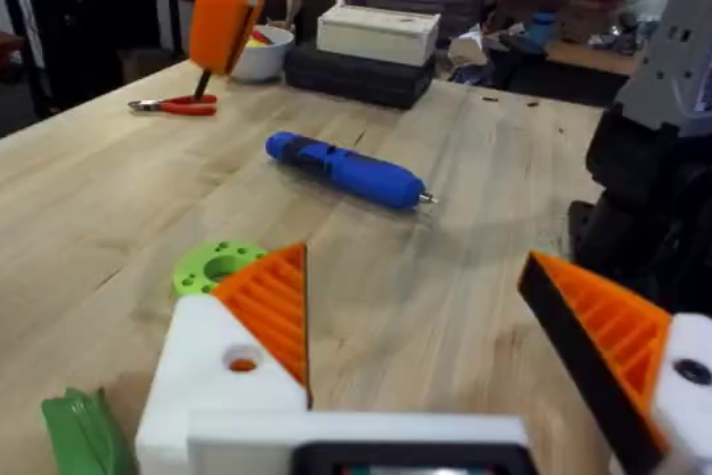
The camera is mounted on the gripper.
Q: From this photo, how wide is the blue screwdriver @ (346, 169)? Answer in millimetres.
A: It measures about 45 mm.
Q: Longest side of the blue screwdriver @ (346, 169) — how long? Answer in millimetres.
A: I'd guess 215 mm.
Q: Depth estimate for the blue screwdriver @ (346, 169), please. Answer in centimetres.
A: I'd estimate 54.1 cm.
